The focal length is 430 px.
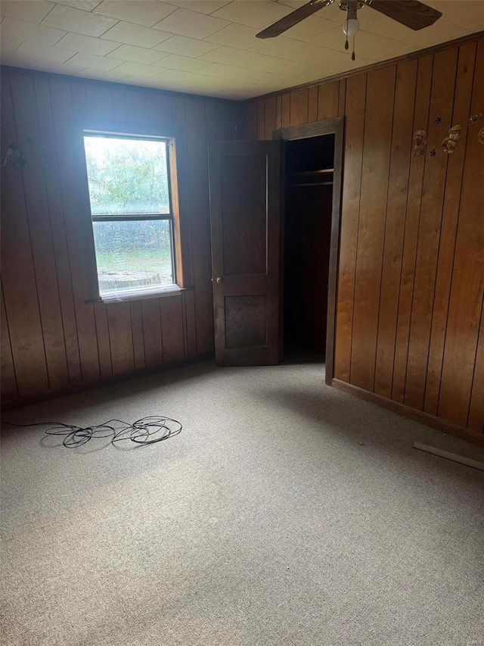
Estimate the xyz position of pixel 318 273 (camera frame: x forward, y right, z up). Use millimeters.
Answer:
(4703, 832, 533)

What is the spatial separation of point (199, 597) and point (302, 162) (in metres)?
4.22

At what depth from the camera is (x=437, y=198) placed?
292cm

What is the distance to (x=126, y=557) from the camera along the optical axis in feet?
6.65

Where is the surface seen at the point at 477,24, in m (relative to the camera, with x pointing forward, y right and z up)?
(2.39, 1.30, 1.64)

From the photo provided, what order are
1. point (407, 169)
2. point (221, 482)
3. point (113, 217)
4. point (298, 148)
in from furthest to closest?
point (298, 148) > point (113, 217) > point (407, 169) > point (221, 482)

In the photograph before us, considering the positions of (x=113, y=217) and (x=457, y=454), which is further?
(x=113, y=217)

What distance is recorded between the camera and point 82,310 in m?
3.76

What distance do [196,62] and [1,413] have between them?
3.03m

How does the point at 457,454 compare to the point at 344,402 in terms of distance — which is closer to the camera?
the point at 457,454

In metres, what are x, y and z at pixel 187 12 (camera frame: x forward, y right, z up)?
(2.20, -0.27, 1.57)

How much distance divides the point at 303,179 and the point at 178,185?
1.40 meters

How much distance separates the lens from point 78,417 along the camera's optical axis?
134 inches

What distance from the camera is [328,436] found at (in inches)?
120

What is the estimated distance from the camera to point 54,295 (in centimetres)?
359

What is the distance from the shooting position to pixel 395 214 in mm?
3195

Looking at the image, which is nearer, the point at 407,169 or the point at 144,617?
the point at 144,617

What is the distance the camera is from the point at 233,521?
224 centimetres

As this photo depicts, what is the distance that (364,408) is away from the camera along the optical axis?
3.50m

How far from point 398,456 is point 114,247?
2863 millimetres

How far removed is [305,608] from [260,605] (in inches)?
7.2

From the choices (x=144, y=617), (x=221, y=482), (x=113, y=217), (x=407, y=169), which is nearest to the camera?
(x=144, y=617)

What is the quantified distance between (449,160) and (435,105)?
379mm
